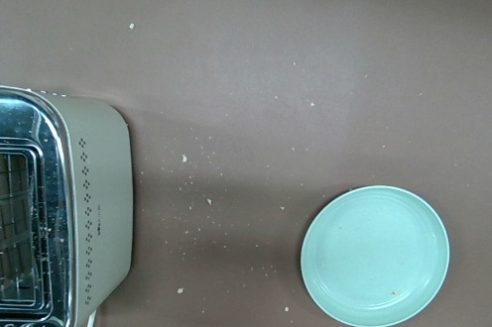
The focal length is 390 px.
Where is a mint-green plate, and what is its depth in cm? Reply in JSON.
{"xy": [375, 251], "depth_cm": 52.6}
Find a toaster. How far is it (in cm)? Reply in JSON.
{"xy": [40, 208], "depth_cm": 33.1}
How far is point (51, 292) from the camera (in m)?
0.345
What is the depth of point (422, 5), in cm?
47.9
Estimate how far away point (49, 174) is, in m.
0.326
